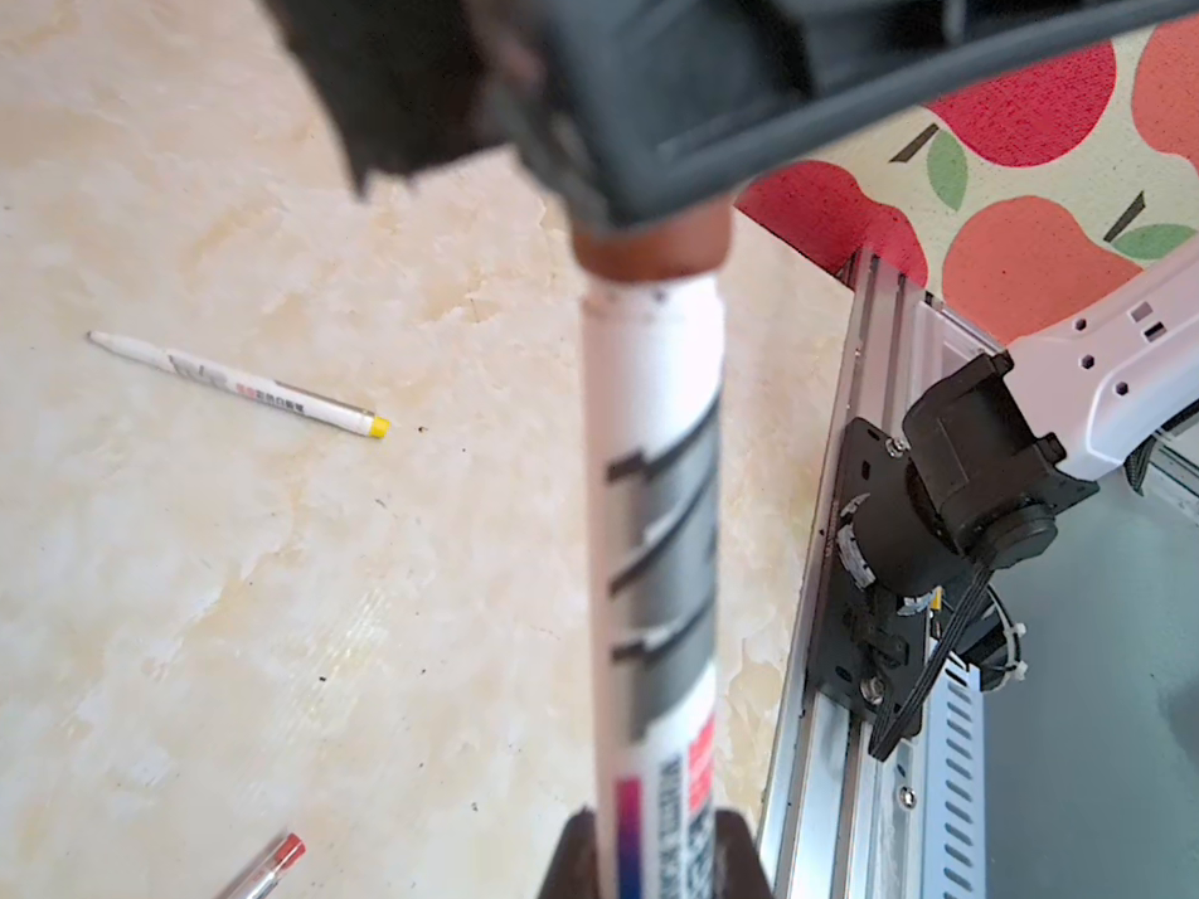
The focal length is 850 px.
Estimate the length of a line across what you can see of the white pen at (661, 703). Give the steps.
Actual size ~ 1.0 cm
Opposite edges: (593, 703), (717, 703)
Size in the image = 717 - 593 = 124 px
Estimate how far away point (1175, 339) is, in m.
0.371
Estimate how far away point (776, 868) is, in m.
0.383
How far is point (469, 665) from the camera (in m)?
0.369
